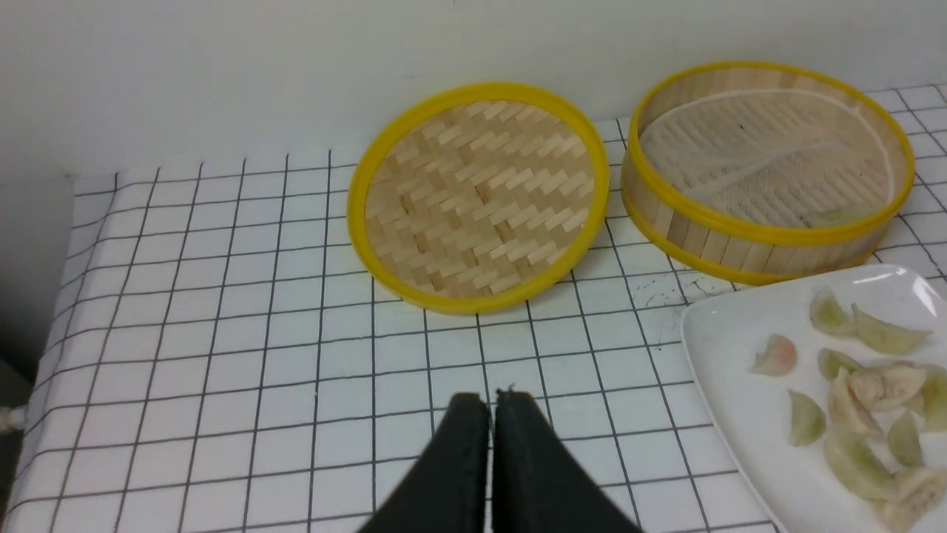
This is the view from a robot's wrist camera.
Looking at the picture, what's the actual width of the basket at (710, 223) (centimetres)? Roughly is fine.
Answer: Approximately 25 cm
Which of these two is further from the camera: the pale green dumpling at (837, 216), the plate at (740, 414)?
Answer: The pale green dumpling
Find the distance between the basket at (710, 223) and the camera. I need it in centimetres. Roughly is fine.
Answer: Approximately 58 cm
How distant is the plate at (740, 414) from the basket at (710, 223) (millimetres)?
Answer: Approximately 165 mm
